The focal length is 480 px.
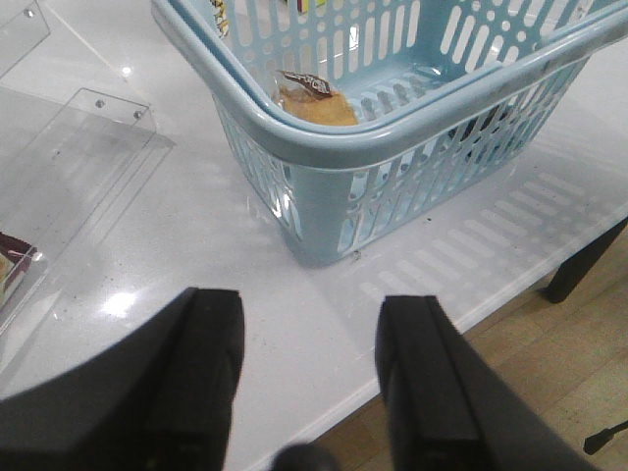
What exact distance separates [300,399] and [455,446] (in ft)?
0.970

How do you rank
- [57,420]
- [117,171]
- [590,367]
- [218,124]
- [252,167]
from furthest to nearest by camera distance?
[590,367]
[218,124]
[117,171]
[252,167]
[57,420]

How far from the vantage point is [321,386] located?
0.352 meters

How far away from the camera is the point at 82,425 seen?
0.065 meters

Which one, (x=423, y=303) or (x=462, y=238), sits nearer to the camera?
(x=423, y=303)

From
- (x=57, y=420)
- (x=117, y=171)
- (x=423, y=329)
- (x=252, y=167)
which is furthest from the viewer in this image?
(x=117, y=171)

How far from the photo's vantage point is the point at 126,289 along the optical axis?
39.4 centimetres

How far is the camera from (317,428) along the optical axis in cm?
33.6

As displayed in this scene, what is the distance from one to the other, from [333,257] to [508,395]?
1.037 feet

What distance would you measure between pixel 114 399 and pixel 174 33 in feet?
0.881

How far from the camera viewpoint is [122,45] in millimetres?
573

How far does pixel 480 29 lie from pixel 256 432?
0.424 meters

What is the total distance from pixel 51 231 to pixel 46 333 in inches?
3.80

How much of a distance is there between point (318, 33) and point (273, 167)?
0.588ft

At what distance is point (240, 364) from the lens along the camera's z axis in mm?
110

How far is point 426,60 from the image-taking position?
0.541 metres

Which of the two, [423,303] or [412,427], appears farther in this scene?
[423,303]

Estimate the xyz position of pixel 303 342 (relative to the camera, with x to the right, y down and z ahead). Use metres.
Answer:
(-0.009, 0.099, 0.370)

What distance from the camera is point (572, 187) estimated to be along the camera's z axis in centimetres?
45.7

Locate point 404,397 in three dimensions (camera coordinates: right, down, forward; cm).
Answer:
(1.5, 3.2, 8.3)

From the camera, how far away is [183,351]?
0.300 ft

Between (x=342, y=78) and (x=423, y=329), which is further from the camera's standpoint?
(x=342, y=78)

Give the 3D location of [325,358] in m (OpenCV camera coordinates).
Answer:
(0.008, 0.109, 0.364)
